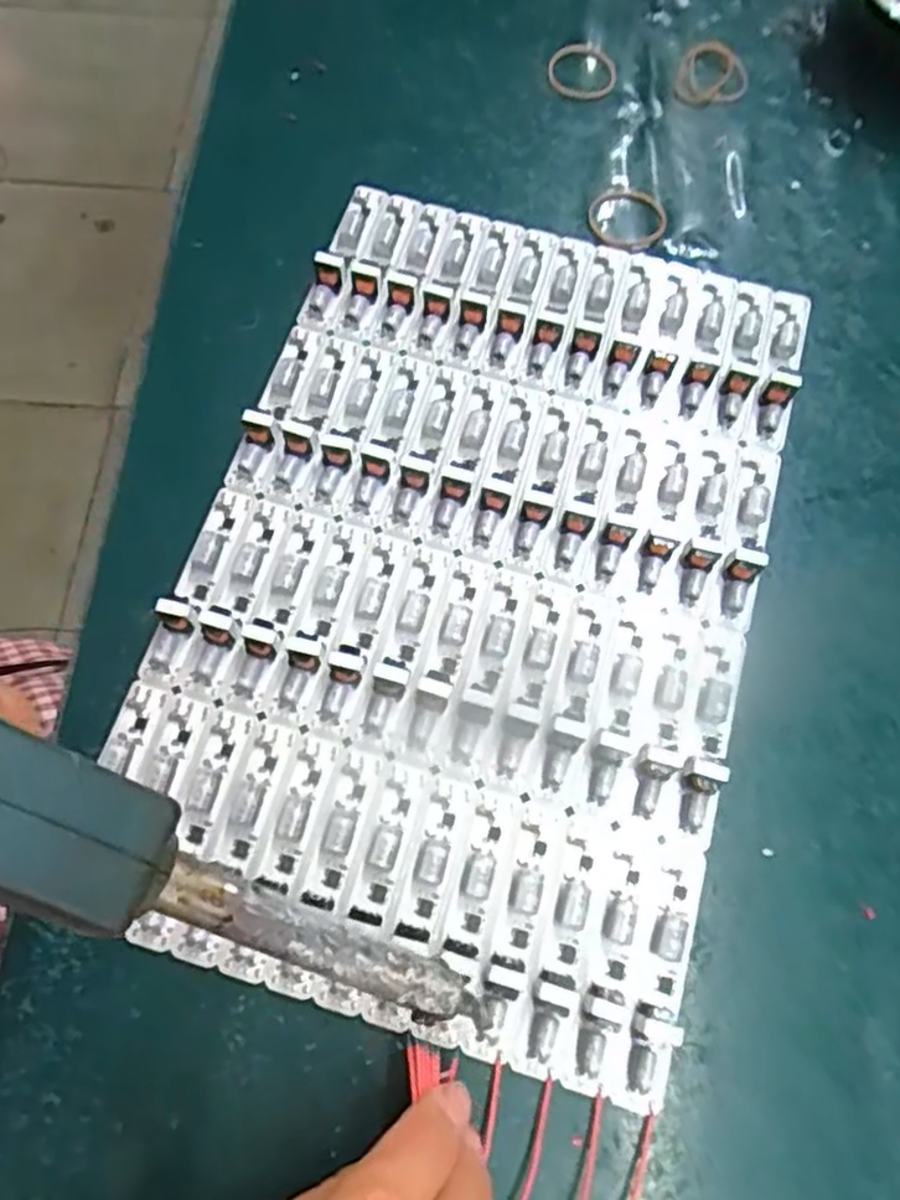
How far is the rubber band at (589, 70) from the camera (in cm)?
37.0
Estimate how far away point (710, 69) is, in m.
0.369
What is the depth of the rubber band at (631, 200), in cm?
33.9
